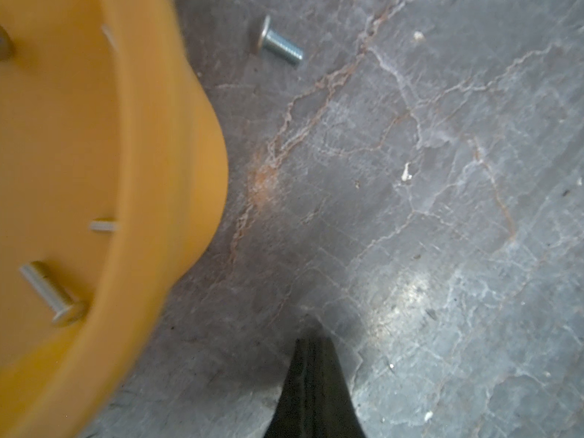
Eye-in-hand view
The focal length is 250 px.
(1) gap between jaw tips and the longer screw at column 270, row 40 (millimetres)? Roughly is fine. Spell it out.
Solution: One hundred nine millimetres
